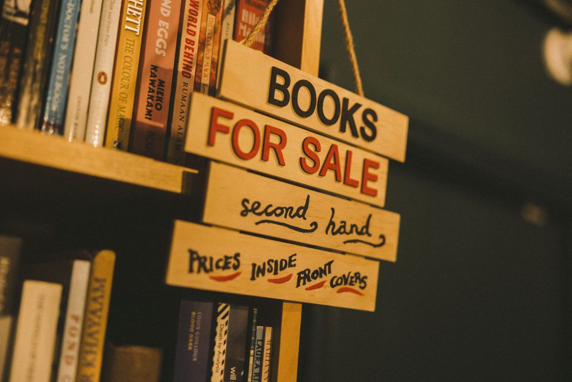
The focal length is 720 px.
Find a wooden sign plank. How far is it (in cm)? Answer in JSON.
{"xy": [268, 268], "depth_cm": 63.6}
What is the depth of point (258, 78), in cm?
64.4
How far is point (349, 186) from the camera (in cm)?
70.7
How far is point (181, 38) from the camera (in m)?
0.671
